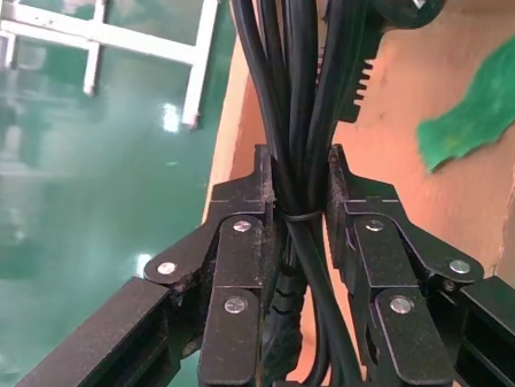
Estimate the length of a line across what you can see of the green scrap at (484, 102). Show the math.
Real span ≈ 2.7 cm
Edge pixels: (469, 87), (507, 126)
Span in the image = sqrt((507 - 469)^2 + (126 - 87)^2) = 54 px
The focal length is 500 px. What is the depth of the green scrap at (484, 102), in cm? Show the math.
Depth = focal length * real span / span in the image = 500 * 2.7 / 54 = 25.0 cm
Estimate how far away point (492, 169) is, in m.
0.246
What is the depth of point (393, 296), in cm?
9.7
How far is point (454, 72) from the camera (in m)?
0.260
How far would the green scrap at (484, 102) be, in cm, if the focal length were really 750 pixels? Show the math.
Depth = focal length * real span / span in the image = 750 * 2.7 / 54 = 37.5 cm
